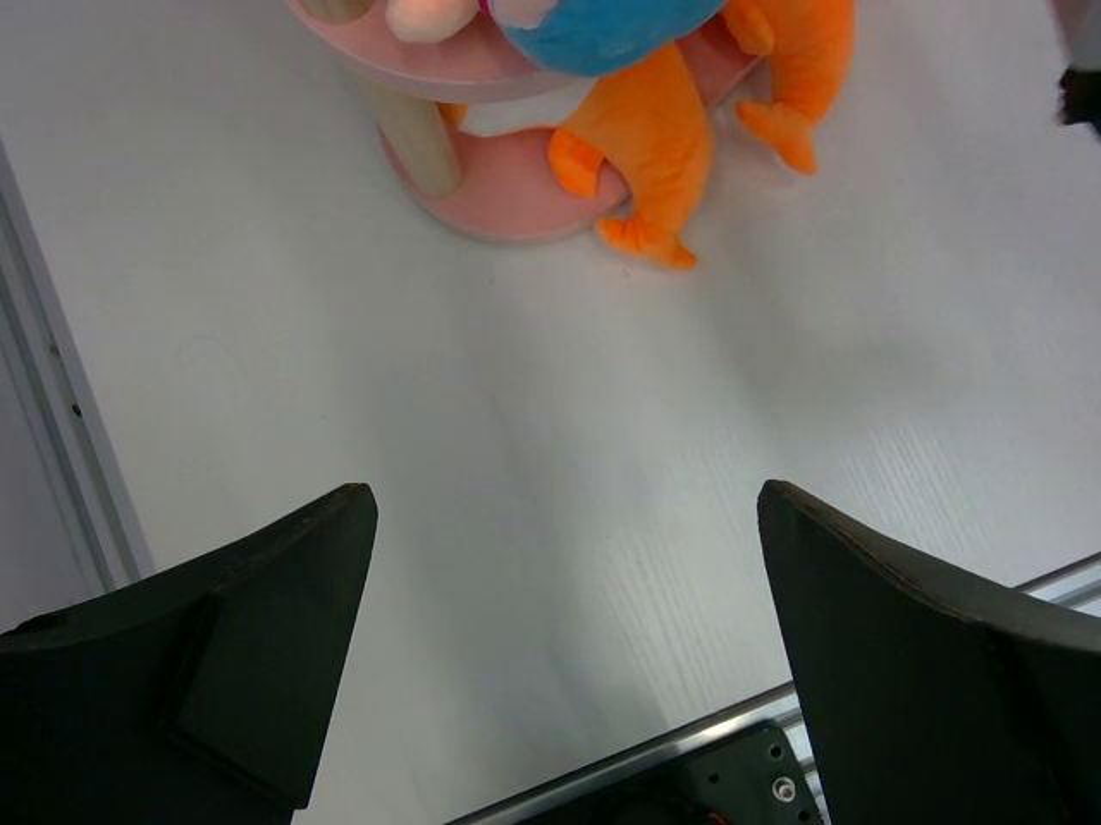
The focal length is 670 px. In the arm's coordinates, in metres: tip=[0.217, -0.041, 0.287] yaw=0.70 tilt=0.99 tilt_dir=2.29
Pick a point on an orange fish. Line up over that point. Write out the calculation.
Orange fish: pixel (804, 35)
Where the gripper would land: (584, 495)
Error right in the picture ≈ 0.125 m
Error up in the picture ≈ 0.253 m
Picture right, in the arm's axes = (cos(yaw), sin(yaw)) = (cos(0.70), sin(0.70)) = (0.765, 0.644)
Picture up, in the arm's axes = (-sin(yaw), cos(yaw)) = (-0.644, 0.765)
Move = error right * picture right + error up * picture up = 0.125 * (0.765, 0.644) + 0.253 * (-0.644, 0.765) = (-0.067, 0.274) m
New position = tip + move = (0.217, -0.041) + (-0.067, 0.274) = (0.150, 0.233) m
Length of the move = sqrt((-0.067)^2 + 0.274^2) = 0.282 m
Lined up before moving (within 0.02 m)? 0.282 >= 0.02, so no
